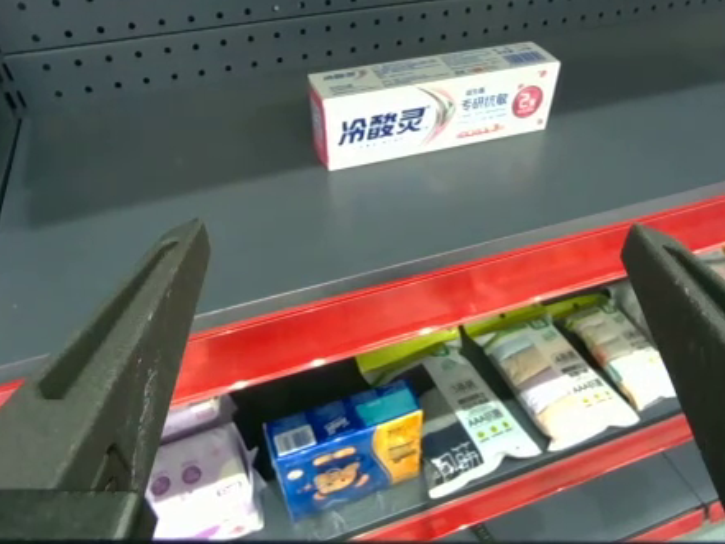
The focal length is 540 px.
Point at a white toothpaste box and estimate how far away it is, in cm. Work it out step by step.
Position in the image: (433, 106)
Endpoints: (430, 57), (443, 148)
Span in the image = sqrt((443 - 430)^2 + (148 - 57)^2) = 92 px
True span ≈ 7.0 cm
Distance from the camera = focal length * true span / span in the image = 540 * 7.0 / 92 = 41.1 cm
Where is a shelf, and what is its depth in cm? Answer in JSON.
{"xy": [265, 221], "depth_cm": 37.3}
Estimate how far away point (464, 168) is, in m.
0.416
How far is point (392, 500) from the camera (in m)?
0.648
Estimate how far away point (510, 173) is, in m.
0.409
